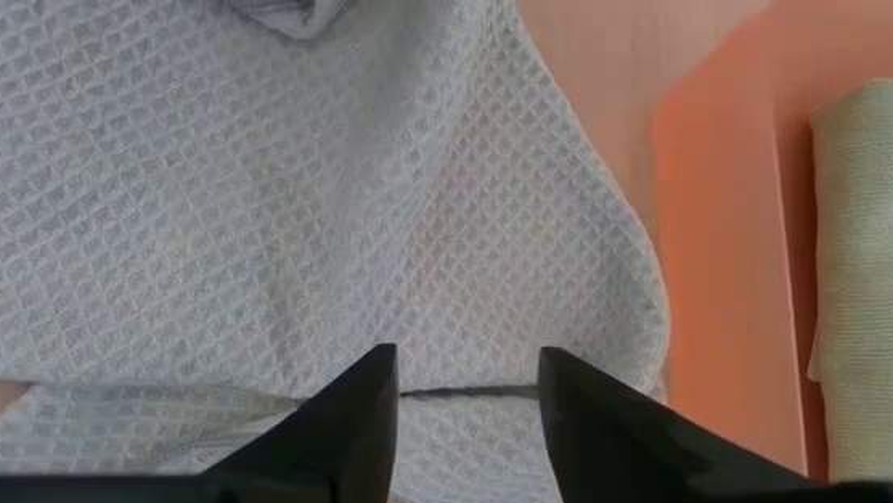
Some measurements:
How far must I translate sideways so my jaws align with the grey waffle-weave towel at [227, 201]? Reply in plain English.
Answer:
The side offset from the fingertips to the grey waffle-weave towel at [227, 201] works out to 8.4 cm left.
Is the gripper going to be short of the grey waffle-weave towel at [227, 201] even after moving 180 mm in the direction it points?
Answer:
no
